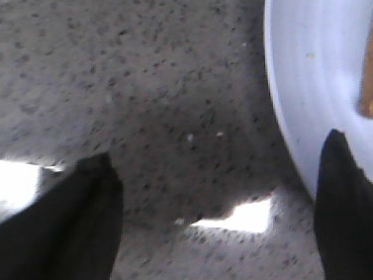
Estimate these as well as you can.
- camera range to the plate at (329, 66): 194 mm.
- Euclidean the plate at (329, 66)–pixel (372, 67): 17 mm.
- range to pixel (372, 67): 190 mm.
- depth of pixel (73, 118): 199 mm.
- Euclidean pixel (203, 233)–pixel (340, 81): 84 mm.
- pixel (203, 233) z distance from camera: 203 mm.
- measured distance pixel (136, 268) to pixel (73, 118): 64 mm.
